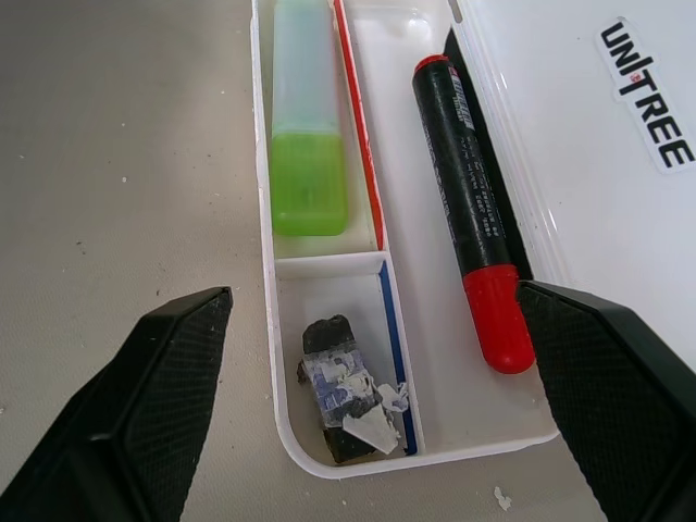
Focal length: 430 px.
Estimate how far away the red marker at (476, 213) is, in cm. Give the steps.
Actual size ≈ 1.6 cm
Opposite edges: (448, 221), (496, 209)
Size in pixels = √((496 - 448)² + (221 - 209)²) = 49 px
Depth = focal length × actual size / size in pixels = 430 × 1.6 / 49 = 14.0 cm
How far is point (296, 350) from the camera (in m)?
0.142
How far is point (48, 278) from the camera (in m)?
0.145
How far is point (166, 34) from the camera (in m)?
0.188
